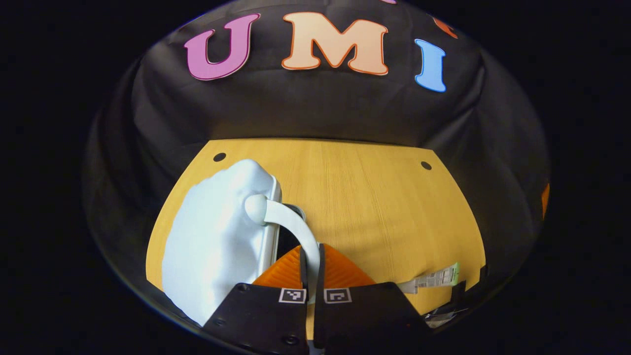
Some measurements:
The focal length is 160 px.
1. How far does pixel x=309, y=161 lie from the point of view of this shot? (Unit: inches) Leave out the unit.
20.3
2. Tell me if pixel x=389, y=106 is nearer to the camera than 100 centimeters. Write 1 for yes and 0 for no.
1
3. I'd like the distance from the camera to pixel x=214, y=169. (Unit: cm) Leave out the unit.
47.4
